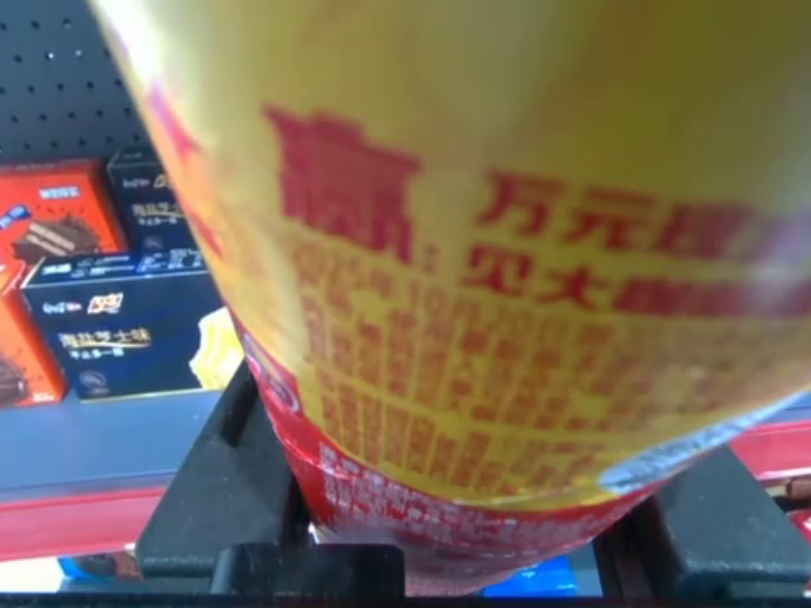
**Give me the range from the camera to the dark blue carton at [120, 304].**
The depth is 34.6 cm.

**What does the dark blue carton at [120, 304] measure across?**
That'd be about 10.0 cm.

